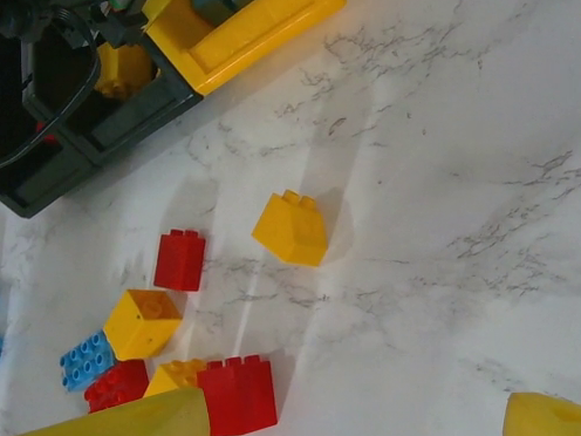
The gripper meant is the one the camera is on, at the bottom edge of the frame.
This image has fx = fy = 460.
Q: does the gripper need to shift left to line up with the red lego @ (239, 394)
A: Yes.
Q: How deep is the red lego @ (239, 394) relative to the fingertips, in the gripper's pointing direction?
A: Around 5.1 inches.
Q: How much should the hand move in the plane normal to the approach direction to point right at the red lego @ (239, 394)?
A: Left 2.6 inches, down 4.6 inches.
